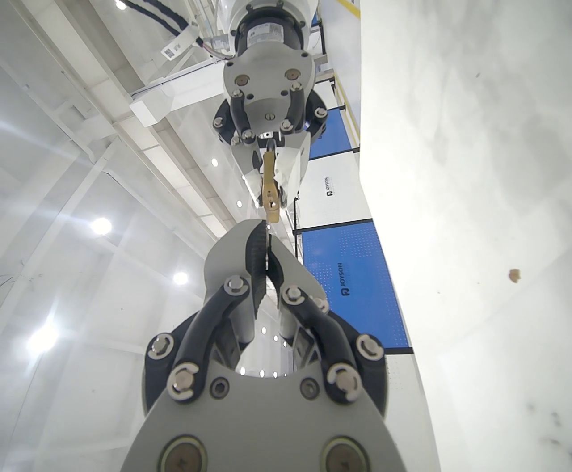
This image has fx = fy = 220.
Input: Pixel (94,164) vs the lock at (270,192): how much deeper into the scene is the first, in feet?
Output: 9 ft
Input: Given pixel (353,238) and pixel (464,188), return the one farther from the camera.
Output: pixel (353,238)
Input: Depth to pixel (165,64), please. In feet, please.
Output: 13 ft
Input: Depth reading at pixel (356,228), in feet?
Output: 8 ft
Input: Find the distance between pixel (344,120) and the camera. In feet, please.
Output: 12 ft
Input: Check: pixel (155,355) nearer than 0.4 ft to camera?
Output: yep
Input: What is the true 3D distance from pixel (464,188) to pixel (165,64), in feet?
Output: 18 ft
